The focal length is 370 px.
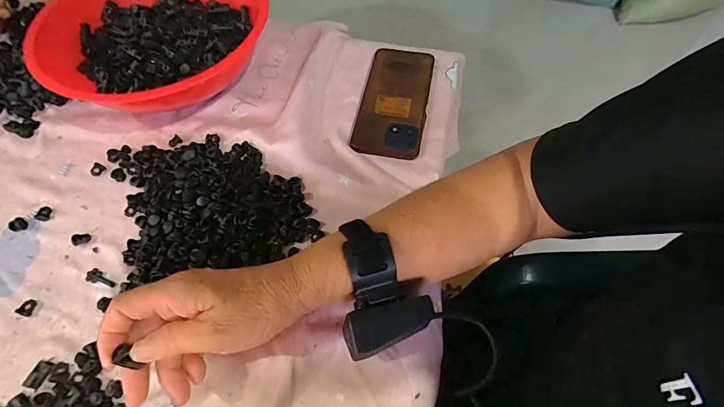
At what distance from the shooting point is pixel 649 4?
1.164 m

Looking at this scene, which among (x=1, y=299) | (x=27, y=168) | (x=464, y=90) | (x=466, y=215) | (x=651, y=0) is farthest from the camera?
(x=464, y=90)

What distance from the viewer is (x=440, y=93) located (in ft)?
1.450

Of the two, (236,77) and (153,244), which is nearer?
(153,244)

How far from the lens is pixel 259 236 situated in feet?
1.116

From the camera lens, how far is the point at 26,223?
0.368 meters

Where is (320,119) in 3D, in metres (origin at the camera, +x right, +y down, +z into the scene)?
(-0.047, -0.095, 0.413)

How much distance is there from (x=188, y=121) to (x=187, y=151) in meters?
0.062

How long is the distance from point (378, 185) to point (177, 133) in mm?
239

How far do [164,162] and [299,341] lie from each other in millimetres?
232

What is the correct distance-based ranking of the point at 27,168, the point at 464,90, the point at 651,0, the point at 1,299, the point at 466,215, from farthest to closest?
the point at 464,90
the point at 651,0
the point at 27,168
the point at 1,299
the point at 466,215

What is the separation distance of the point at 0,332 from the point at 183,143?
8.89 inches

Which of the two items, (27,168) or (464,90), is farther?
(464,90)

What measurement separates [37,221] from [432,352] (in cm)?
40.2

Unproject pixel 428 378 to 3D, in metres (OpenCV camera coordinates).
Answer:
(0.055, 0.143, 0.302)

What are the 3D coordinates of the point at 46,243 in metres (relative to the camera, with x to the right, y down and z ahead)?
(-0.305, 0.038, 0.360)

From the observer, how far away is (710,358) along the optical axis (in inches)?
10.65

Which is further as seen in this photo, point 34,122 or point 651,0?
point 651,0

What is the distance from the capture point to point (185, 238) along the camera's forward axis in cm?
33.0

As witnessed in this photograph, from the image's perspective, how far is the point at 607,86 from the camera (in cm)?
146.8

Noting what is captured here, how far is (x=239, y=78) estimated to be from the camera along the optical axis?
447 mm

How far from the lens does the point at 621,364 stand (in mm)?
293

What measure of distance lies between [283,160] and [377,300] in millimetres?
184
